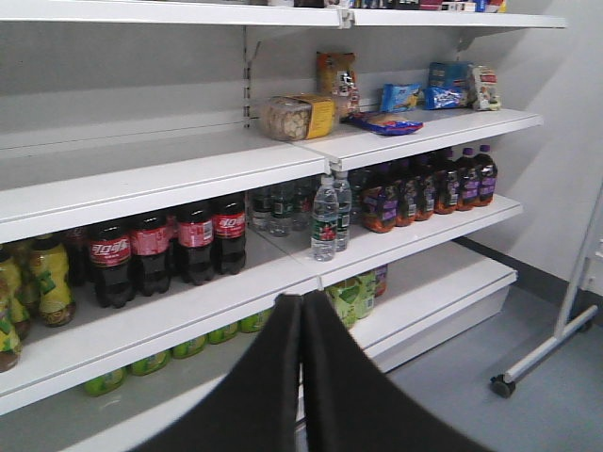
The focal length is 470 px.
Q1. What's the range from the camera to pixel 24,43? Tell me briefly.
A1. The distance from the camera to pixel 24,43 is 892 mm.

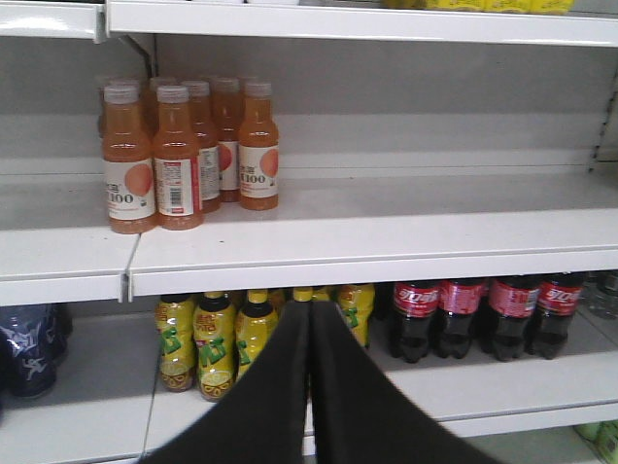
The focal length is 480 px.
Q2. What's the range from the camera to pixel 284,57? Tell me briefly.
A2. The distance from the camera to pixel 284,57 is 836 mm.

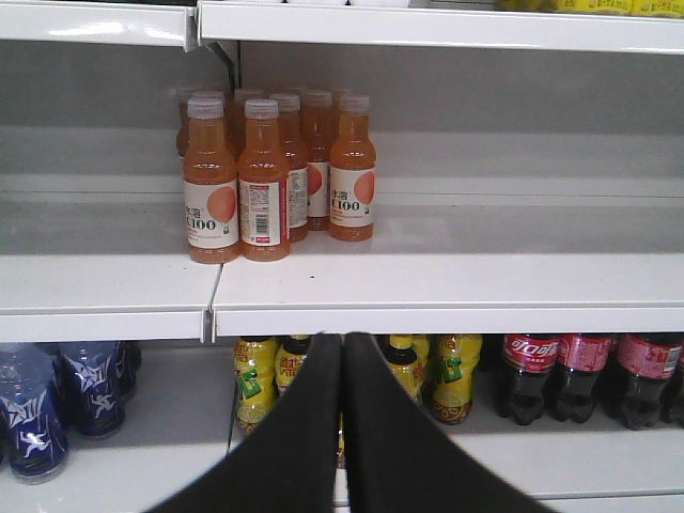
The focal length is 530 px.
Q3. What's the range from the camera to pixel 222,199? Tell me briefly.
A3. The distance from the camera to pixel 222,199 is 635 mm.

